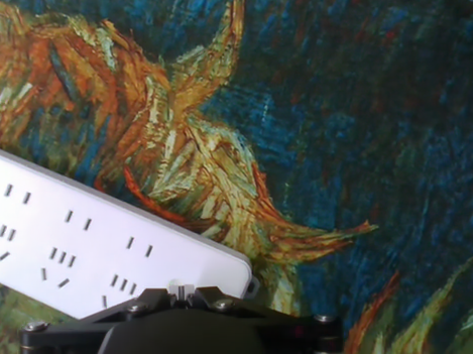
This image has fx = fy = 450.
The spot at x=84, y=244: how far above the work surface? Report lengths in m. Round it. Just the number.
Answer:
0.03
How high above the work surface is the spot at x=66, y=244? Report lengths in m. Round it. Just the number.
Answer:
0.03
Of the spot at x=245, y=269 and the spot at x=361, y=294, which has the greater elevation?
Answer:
spot at x=245, y=269
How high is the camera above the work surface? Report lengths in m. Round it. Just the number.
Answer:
0.30
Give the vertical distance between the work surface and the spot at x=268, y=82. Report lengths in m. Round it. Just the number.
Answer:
0.00
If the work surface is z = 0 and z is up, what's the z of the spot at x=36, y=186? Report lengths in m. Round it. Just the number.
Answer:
0.03
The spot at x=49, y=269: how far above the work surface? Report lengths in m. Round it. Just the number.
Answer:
0.03
